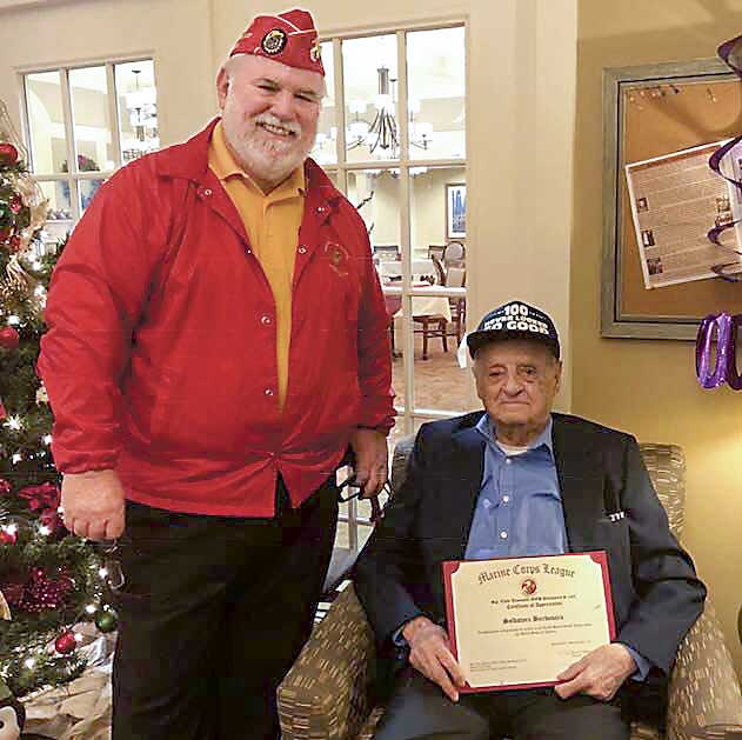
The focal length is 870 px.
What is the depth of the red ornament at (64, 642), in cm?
202.5
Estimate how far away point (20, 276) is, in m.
1.965
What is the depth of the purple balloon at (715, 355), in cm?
176.6
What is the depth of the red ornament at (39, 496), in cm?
203.1
